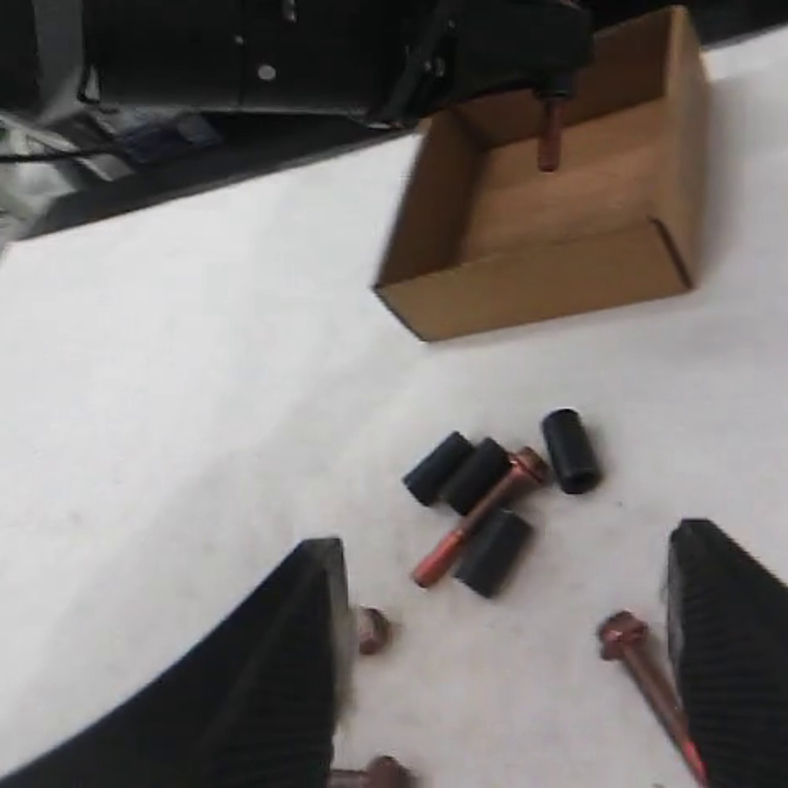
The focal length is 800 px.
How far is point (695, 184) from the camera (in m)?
0.38
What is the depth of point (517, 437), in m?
0.36
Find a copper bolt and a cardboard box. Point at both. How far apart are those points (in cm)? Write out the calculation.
Copper bolt: pixel (529, 471), depth ≈ 33.3 cm
Cardboard box: pixel (598, 237), depth ≈ 33.8 cm
Gap in the image plane ≈ 10.3 cm
Depth gap = 33.8 - 33.3 = 0.5 cm
Total distance = √(gap in the image plane² + depth gap²) = √(10.3² + 0.5²) = 10.3 cm
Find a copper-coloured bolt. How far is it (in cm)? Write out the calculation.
Position in the image: (371, 624)
Opposite edges: (372, 608), (376, 652)
Apparent span = √((376 - 372)² + (652 - 608)²) = 44 px
True span ≈ 1.8 cm
Depth = focal length · true span / apparent span = 800 · 1.8 / 44 = 32.7 cm
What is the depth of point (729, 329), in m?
0.34
